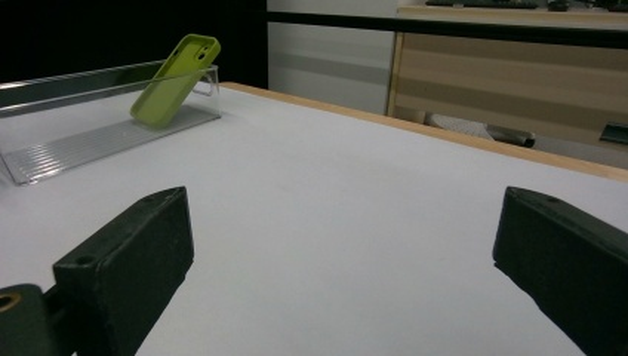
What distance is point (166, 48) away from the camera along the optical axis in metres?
1.243

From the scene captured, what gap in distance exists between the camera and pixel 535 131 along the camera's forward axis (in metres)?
1.268

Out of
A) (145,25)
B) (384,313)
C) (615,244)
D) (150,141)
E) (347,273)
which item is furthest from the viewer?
(145,25)

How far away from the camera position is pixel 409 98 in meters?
1.505

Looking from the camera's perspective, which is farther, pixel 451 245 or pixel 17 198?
pixel 17 198

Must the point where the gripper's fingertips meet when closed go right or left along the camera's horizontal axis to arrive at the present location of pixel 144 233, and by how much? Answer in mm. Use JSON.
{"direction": "left", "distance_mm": 45}

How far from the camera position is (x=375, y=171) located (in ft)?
1.125

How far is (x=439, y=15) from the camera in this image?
1.273 metres

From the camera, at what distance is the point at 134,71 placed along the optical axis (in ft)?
1.447

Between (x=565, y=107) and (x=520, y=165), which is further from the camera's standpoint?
(x=565, y=107)

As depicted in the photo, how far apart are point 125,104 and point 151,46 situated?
0.989 metres

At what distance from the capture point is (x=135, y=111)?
0.380 m

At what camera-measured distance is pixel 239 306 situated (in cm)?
19.2

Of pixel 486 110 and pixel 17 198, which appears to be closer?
pixel 17 198

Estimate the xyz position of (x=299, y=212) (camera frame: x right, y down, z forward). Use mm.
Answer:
(-11, 30, 275)

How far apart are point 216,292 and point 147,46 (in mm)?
1245

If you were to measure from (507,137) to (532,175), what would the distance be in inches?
73.76

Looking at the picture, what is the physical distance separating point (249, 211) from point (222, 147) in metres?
0.143

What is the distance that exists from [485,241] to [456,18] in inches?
49.65

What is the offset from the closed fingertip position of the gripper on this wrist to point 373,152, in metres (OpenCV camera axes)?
(0.063, -0.037, 0.272)

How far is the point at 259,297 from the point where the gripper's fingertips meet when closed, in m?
0.117

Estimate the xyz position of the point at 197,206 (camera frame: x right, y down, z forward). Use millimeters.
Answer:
(-101, 26, 282)

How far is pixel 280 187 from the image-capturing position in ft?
1.025

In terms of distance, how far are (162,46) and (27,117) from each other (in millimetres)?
1062

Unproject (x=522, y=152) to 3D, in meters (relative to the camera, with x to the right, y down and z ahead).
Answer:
(0.286, -0.035, 0.438)

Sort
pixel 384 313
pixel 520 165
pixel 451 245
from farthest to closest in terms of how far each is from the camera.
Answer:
pixel 520 165, pixel 451 245, pixel 384 313

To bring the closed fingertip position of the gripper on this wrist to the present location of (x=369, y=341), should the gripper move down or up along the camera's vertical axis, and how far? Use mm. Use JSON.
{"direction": "down", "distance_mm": 82}
